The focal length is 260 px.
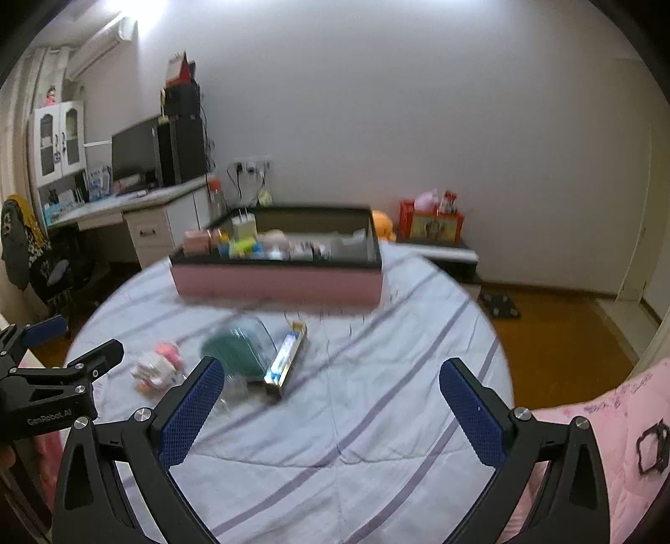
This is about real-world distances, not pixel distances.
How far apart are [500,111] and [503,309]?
1228mm

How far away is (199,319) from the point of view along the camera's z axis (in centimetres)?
27.6

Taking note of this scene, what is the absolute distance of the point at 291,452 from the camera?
0.507 feet

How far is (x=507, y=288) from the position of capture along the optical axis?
157.0cm

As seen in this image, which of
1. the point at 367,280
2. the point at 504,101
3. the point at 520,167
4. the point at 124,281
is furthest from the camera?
the point at 124,281

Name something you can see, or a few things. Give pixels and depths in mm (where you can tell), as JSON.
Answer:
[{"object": "pink bedding", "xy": [651, 448]}, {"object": "slim box", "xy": [287, 356], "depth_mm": 215}]

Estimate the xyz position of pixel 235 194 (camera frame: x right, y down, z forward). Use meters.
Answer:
(-0.566, -0.557, 1.411)

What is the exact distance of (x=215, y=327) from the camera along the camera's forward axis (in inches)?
10.49

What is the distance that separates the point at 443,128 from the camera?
3.655 feet

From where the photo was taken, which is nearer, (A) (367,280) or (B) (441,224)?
(A) (367,280)

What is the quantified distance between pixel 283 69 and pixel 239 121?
391 millimetres

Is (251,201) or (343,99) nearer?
(343,99)

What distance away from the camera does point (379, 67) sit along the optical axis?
96.8cm

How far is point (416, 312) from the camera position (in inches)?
11.32

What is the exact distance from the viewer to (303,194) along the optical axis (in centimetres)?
140.4

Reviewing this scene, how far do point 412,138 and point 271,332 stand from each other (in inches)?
52.84

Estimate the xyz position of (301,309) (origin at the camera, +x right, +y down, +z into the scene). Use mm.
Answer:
(-32, 26, 297)

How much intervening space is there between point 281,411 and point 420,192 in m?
1.420
